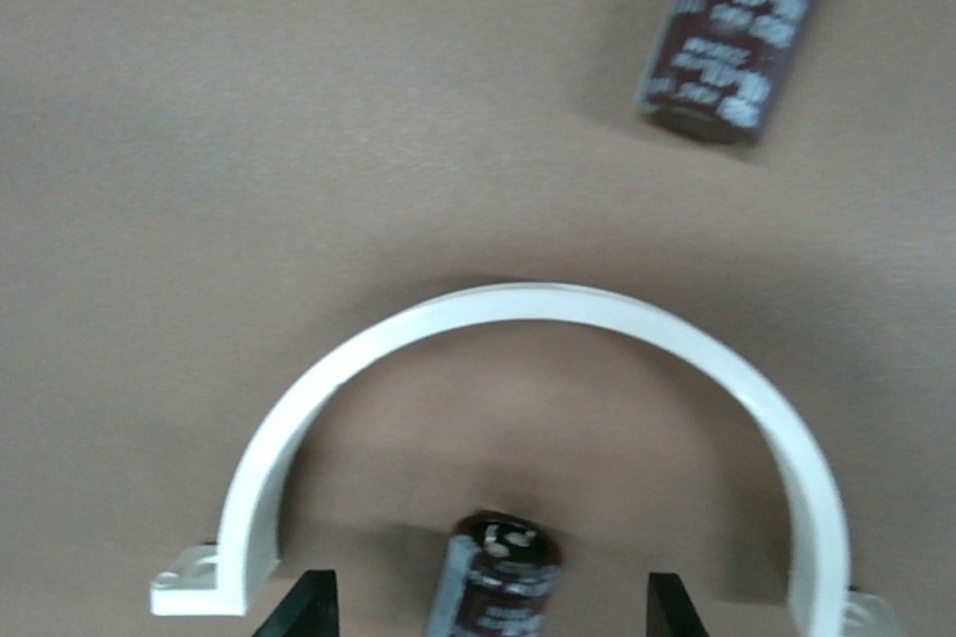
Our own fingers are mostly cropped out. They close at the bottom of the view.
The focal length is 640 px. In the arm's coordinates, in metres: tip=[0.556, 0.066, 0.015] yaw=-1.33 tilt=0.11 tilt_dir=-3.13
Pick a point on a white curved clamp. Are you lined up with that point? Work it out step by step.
White curved clamp: pixel (542, 312)
Going straight down, the gripper lands at: (490, 616)
Error right in the picture ≈ 0.015 m
Error up in the picture ≈ 0.079 m
Picture right, in the arm's axes = (cos(yaw), sin(yaw)) = (cos(-1.33), sin(-1.33)) = (0.238, -0.971)
Picture up, in the arm's axes = (-sin(yaw), cos(yaw)) = (0.971, 0.238)
Move = error right × picture right + error up × picture up = 0.015 × (0.238, -0.971) + 0.079 × (0.971, 0.238) = (0.080, 0.004) m
Target = tip + move = (0.556, 0.066) + (0.080, 0.004) = (0.636, 0.070) m
Length of the move = √(0.080² + 0.004²) = 0.080 m
Lined up (within 0.02 m)? 0.080 ≥ 0.02, so no
